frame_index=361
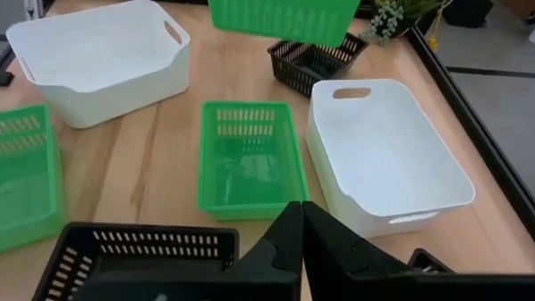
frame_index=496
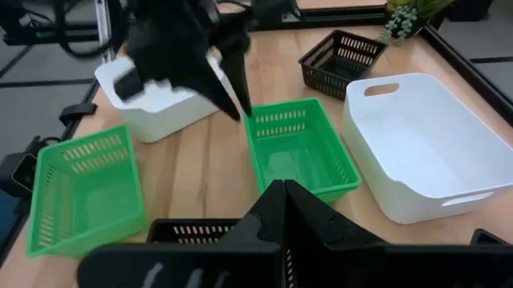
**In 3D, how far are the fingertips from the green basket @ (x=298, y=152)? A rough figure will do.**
The distance from the fingertips to the green basket @ (x=298, y=152) is 27 centimeters.

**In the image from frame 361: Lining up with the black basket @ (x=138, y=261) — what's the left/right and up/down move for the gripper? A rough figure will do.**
For a straight-on approach to the black basket @ (x=138, y=261), shift the end effector 14 centimeters left and 13 centimeters down.

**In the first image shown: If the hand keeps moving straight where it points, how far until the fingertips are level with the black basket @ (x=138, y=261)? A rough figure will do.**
Ignoring sideways offset, the black basket @ (x=138, y=261) is ahead of the fingertips along the approach axis by 13 centimeters.

